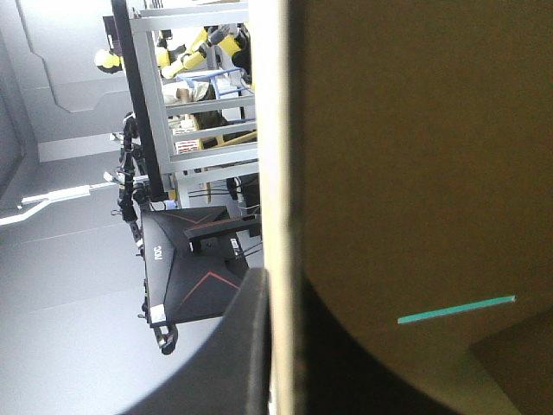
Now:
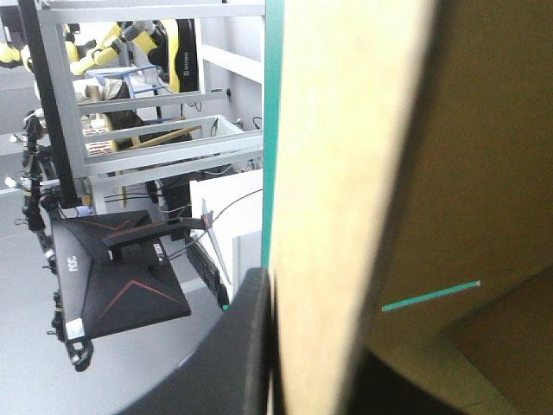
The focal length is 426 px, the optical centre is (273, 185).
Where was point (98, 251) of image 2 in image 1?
[181, 242]
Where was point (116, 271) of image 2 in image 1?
[195, 262]
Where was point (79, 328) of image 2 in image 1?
[161, 313]
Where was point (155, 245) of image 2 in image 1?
[231, 240]
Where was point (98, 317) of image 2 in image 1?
[178, 304]
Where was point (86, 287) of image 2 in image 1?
[169, 275]
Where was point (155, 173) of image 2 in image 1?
[235, 170]
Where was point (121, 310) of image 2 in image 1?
[198, 299]
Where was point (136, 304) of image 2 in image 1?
[211, 295]
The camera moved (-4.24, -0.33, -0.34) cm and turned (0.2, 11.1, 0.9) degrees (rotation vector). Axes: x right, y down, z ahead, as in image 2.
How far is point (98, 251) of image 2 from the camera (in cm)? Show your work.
Match in image 1: (181, 242)
Lens distortion: small
Without the rotation = (181, 242) rotated by (-0.2, -11.1, -0.9) degrees = (91, 249)
Disparity in x = 91 - 98 = -7 px, too small to triangulate
Depth ≈ 197.3 cm
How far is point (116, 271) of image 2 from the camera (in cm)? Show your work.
Match in image 1: (195, 262)
Lens distortion: small
Without the rotation = (195, 262) rotated by (-0.2, -11.1, -0.9) degrees = (107, 270)
Disparity in x = 107 - 116 = -9 px, too small to triangulate
Depth ≈ 182.8 cm
